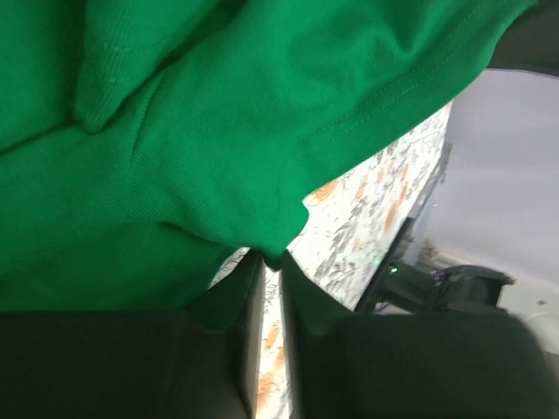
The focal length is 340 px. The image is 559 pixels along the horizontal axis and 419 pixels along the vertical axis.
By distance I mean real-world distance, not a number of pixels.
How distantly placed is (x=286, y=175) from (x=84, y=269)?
0.082 meters

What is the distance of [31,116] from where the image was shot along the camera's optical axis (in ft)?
0.237

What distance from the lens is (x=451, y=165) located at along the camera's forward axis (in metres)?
0.631

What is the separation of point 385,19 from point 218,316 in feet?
0.455

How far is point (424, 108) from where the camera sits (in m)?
0.149

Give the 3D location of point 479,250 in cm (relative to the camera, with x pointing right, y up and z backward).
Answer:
(43.5, -8.1, -71.6)

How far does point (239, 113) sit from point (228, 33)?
21 mm

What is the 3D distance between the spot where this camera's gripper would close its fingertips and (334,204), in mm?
112

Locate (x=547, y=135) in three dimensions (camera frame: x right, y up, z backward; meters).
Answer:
(0.407, 0.114, -0.502)

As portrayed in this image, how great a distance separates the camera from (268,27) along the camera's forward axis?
0.099 meters

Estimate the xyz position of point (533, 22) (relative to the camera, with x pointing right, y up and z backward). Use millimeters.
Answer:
(105, 77, -137)

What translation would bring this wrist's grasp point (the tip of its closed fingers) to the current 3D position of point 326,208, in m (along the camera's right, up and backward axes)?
(0.038, 0.021, -0.087)

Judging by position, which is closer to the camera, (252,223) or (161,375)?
(161,375)

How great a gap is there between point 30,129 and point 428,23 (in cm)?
14.7

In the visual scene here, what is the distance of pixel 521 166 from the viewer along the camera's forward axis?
1.818 feet

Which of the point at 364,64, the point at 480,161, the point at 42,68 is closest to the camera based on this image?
the point at 42,68

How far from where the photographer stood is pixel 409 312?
0.451 meters

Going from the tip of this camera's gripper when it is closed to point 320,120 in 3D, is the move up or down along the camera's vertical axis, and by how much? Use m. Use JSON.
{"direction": "up", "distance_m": 0.056}

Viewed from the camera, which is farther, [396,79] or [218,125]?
[396,79]

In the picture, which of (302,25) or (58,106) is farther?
(302,25)

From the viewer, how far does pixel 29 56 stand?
6.8cm

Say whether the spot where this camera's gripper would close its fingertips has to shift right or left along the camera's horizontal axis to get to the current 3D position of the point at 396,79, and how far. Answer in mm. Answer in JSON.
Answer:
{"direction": "right", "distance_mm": 56}

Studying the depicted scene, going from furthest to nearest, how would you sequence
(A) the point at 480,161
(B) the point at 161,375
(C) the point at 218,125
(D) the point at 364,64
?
(A) the point at 480,161 > (D) the point at 364,64 > (C) the point at 218,125 > (B) the point at 161,375

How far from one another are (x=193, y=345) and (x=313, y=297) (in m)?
0.051

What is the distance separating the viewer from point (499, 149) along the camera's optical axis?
21.94 inches

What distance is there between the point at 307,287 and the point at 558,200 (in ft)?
2.126

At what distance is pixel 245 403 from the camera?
0.086 metres
